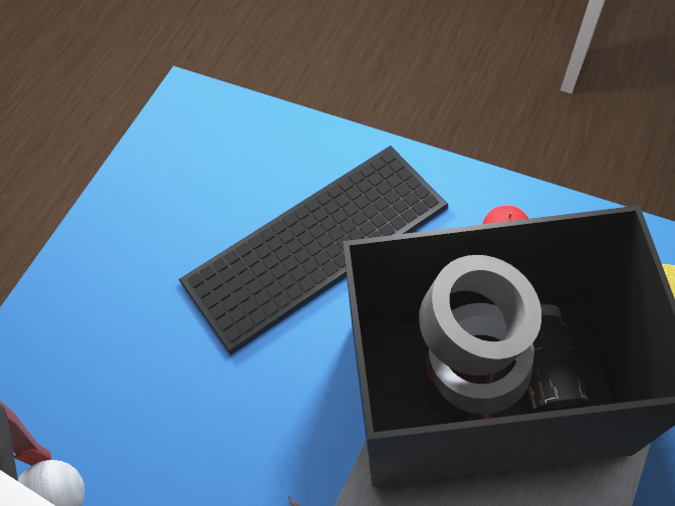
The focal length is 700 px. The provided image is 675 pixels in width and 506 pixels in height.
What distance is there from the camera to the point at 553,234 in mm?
725

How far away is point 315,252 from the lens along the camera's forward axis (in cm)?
93.2

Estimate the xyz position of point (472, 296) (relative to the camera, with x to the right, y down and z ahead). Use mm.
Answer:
(163, 53, 842)

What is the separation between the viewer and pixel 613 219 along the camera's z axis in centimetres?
71.0

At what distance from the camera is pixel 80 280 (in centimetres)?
95.2

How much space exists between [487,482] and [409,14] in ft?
6.31

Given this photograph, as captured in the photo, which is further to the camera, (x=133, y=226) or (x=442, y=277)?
(x=133, y=226)

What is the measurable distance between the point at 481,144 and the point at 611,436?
1510mm

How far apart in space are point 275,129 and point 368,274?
387 mm

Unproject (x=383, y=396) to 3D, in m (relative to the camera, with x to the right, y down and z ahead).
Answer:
(0.055, 0.173, 0.846)

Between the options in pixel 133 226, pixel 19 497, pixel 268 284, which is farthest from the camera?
pixel 133 226

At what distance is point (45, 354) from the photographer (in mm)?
902

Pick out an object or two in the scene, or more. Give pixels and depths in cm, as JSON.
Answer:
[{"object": "jar", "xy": [554, 366], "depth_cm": 78.6}, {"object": "keyboard", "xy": [307, 248], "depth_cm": 93.6}]

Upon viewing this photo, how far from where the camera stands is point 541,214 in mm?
959

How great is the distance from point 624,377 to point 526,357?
0.500 feet

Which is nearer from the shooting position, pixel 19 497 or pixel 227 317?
pixel 19 497

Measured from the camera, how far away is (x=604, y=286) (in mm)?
808

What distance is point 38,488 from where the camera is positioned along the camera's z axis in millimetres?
553
